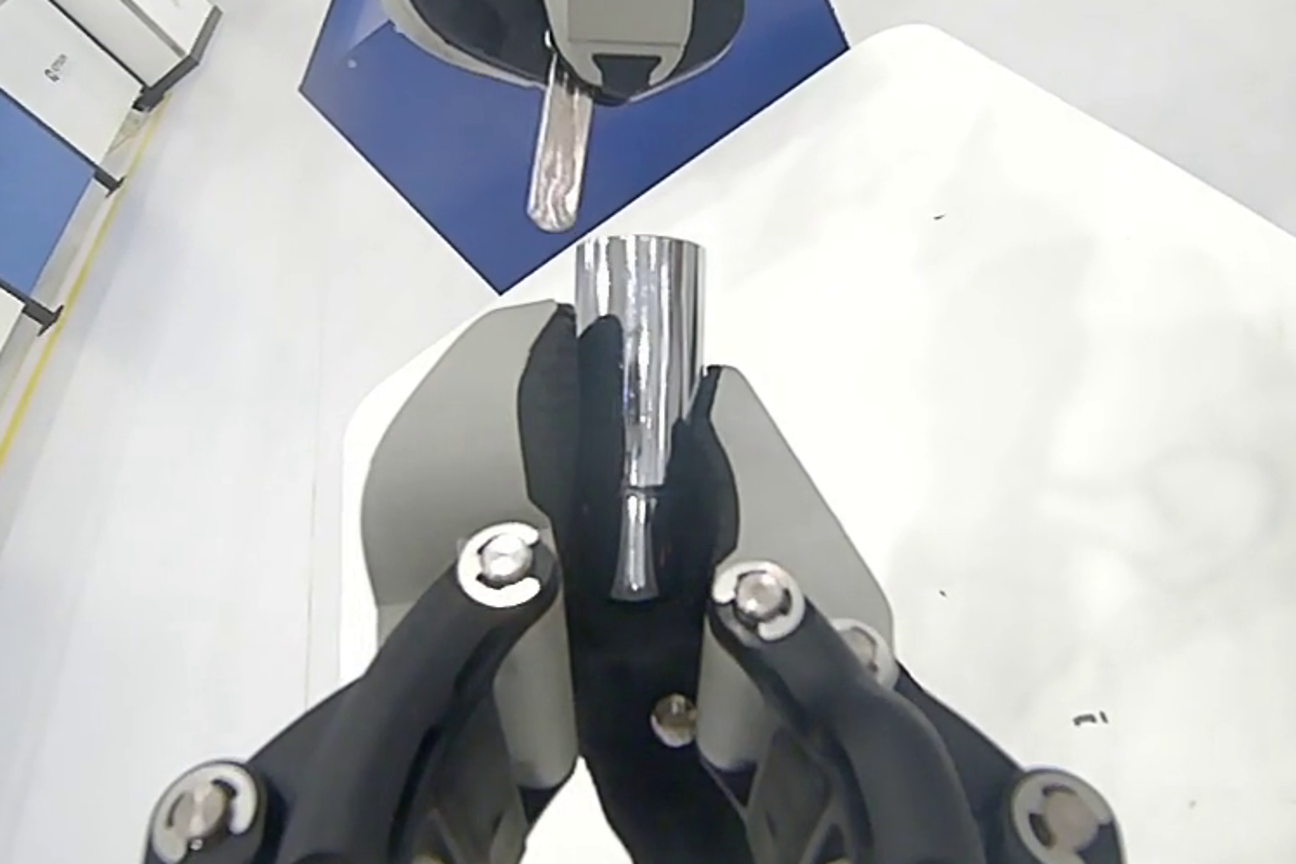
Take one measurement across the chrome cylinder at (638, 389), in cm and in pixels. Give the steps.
Actual size: about 4.8 cm
Edges: (638, 236), (638, 599)
Apparent size = 599 - 236 = 363 px
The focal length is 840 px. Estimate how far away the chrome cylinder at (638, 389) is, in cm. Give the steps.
Depth = focal length * actual size / apparent size = 840 * 4.8 / 363 = 11.1 cm
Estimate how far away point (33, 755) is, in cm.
186.1
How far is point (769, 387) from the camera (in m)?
0.51
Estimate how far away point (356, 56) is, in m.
0.67
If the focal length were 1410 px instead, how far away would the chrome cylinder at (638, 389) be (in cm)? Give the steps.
Depth = focal length * actual size / apparent size = 1410 * 4.8 / 363 = 18.6 cm
